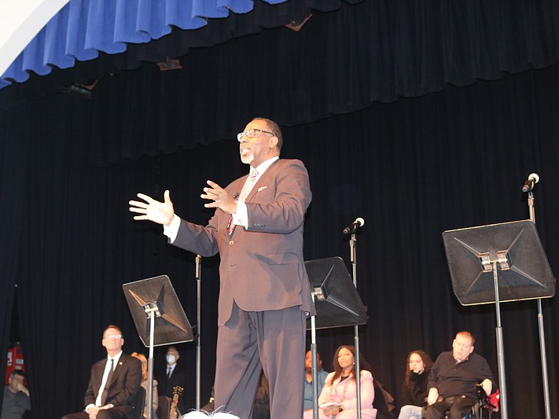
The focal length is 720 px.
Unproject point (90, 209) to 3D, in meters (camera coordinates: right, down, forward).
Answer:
(-2.21, 0.00, 8.38)

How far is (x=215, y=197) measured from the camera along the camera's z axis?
2.86m

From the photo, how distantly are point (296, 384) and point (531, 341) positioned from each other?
4150mm

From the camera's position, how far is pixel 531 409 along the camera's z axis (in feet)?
20.8

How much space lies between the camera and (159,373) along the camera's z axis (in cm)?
845

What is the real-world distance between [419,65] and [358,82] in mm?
551

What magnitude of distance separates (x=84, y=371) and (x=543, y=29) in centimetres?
591

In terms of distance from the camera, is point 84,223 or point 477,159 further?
point 84,223

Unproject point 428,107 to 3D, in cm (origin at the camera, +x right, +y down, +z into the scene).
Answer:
(154, -106, 741)

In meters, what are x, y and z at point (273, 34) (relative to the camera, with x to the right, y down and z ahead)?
(-0.05, -1.63, 6.64)

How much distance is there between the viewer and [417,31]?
5751 millimetres

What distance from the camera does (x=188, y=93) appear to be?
273 inches

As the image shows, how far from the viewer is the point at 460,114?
718 centimetres

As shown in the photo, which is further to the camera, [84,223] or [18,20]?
[84,223]

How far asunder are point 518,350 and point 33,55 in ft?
15.7

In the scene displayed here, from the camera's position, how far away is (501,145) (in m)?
6.87

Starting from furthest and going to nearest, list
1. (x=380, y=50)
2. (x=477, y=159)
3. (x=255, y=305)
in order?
(x=477, y=159)
(x=380, y=50)
(x=255, y=305)

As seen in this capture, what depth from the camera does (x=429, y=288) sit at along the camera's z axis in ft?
23.4

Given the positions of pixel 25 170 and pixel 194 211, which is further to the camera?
pixel 194 211

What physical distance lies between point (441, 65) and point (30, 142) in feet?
14.8

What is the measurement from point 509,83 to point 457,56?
1585mm

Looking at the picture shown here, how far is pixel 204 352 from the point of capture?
842cm

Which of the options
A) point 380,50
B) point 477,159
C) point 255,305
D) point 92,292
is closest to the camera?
point 255,305
